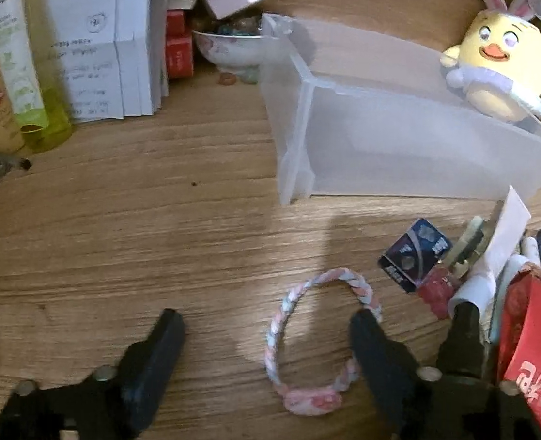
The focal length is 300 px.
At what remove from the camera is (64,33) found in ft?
0.502

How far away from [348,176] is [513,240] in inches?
5.31

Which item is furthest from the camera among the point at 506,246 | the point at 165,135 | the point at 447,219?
the point at 165,135

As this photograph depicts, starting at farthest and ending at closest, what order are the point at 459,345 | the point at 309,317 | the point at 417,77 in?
the point at 417,77 → the point at 309,317 → the point at 459,345

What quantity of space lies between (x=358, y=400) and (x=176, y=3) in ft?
1.006

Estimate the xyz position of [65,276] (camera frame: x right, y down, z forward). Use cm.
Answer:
(-10.8, 2.8, 12.7)

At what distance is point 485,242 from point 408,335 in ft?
0.257

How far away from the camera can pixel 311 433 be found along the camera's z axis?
96 millimetres

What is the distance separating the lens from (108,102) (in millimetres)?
208

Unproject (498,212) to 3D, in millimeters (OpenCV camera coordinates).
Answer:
(194, -10, 199)

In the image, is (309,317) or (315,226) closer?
(309,317)

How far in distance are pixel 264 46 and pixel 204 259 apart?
185 millimetres

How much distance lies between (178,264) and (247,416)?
0.079 meters

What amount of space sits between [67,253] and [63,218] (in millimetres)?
29

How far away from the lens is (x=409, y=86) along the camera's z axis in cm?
28.2

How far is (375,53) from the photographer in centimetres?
24.9

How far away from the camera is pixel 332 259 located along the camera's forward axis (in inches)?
6.02

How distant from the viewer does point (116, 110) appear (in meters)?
0.214

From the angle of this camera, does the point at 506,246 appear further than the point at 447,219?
No

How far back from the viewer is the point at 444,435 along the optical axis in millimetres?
45

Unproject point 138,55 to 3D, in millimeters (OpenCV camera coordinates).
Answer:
(-97, -123, 181)

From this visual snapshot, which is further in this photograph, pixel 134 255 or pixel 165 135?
pixel 165 135

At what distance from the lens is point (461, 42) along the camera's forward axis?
362 mm
